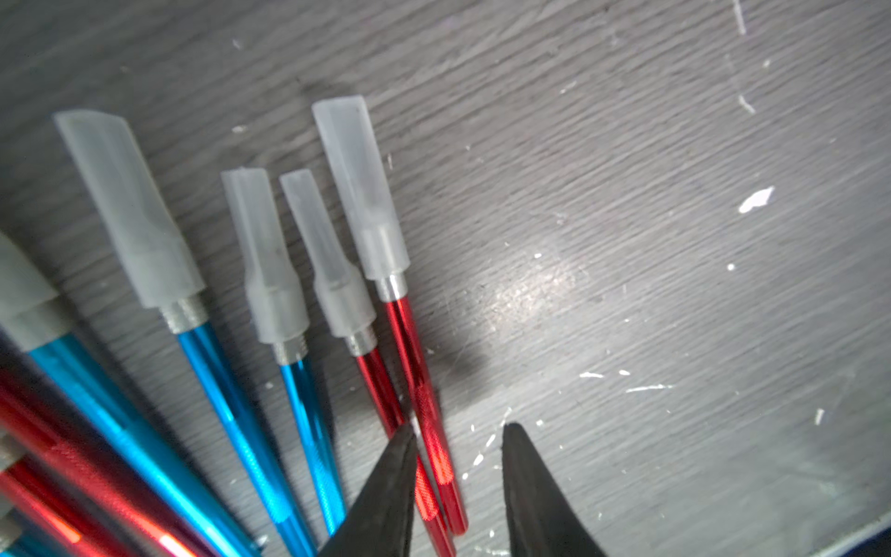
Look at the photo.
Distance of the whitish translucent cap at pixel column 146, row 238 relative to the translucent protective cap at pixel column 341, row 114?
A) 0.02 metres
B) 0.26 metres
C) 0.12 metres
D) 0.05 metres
D
